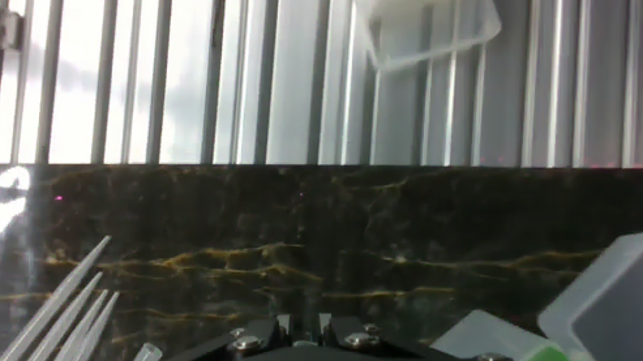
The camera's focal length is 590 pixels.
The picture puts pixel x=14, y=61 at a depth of 433 mm.
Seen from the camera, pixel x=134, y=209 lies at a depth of 433 mm.
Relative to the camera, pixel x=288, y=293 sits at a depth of 438 mm.
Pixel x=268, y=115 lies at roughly 443 mm from the camera.
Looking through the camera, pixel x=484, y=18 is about 453 mm away.
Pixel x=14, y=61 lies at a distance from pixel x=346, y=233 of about 277 mm.
